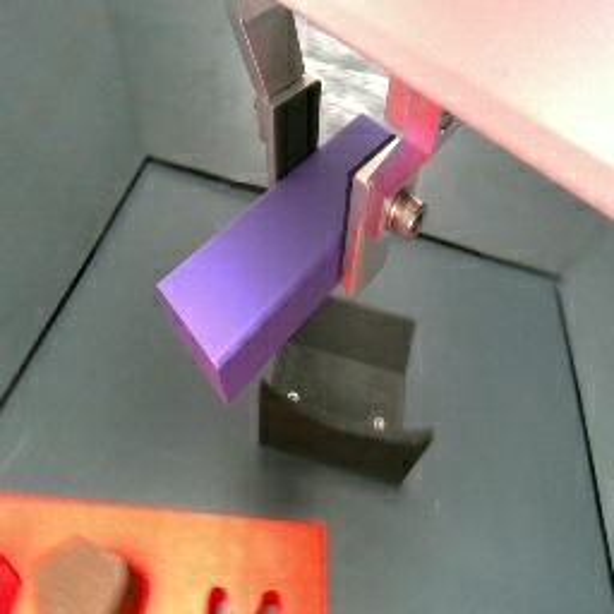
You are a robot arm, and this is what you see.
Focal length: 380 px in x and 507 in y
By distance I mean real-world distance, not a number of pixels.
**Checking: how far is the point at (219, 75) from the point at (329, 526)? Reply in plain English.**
About 378 mm.

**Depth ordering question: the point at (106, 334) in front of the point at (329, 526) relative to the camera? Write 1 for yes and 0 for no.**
0

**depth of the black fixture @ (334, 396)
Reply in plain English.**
That's 332 mm.

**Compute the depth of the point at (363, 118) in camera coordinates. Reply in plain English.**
Depth: 181 mm.

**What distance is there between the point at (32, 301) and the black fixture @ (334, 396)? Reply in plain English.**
About 275 mm.

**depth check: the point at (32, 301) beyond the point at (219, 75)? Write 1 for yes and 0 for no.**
0

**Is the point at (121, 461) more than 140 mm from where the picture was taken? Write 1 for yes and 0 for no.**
1

